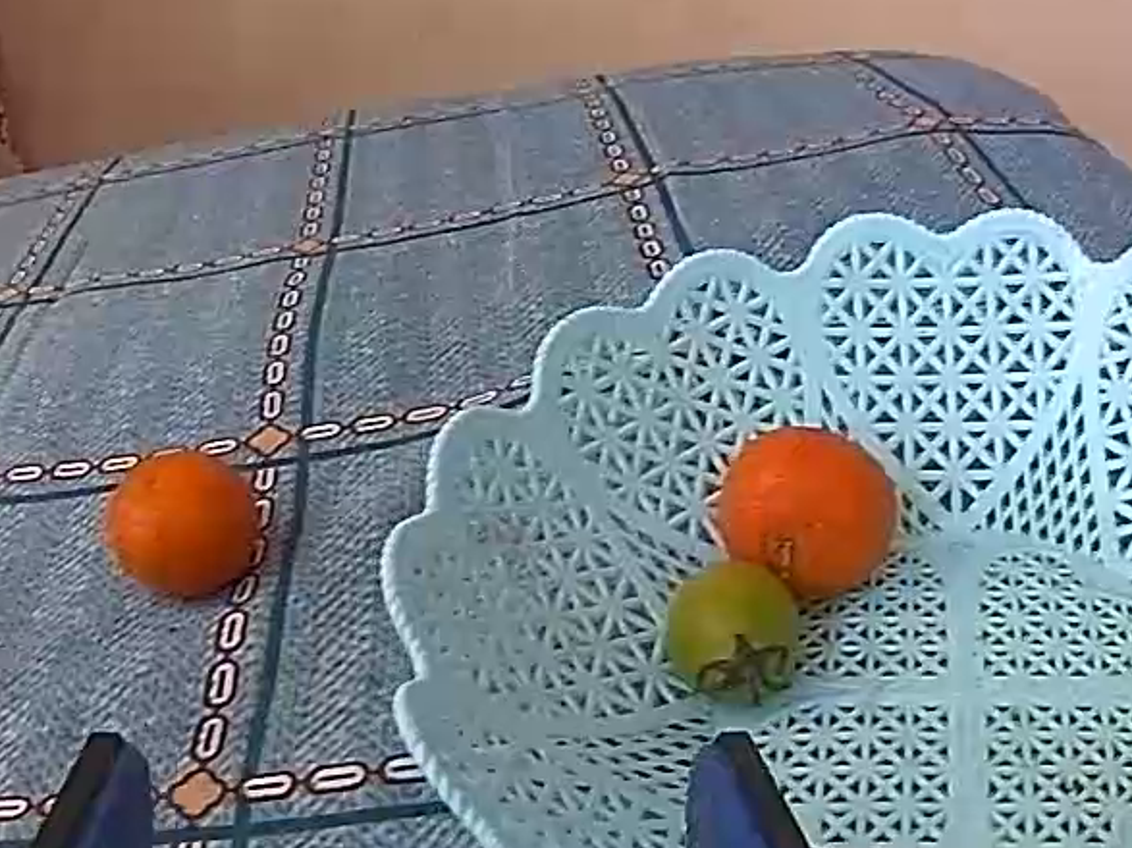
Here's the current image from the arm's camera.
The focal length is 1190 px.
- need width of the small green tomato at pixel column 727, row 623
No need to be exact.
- 3 cm
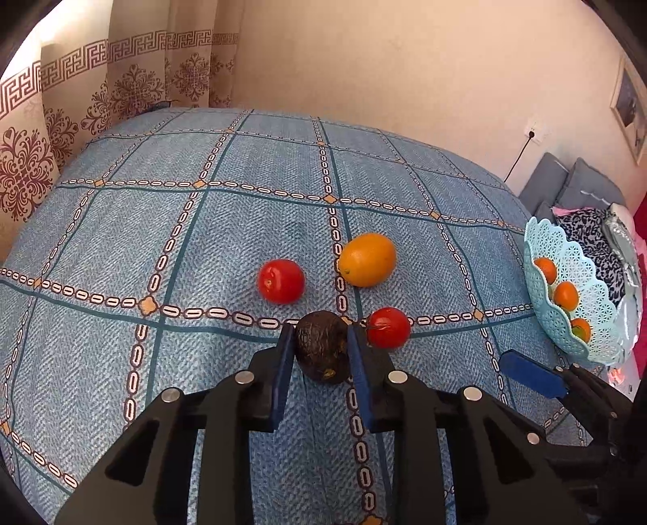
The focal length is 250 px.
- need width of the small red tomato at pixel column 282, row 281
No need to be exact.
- 3 cm
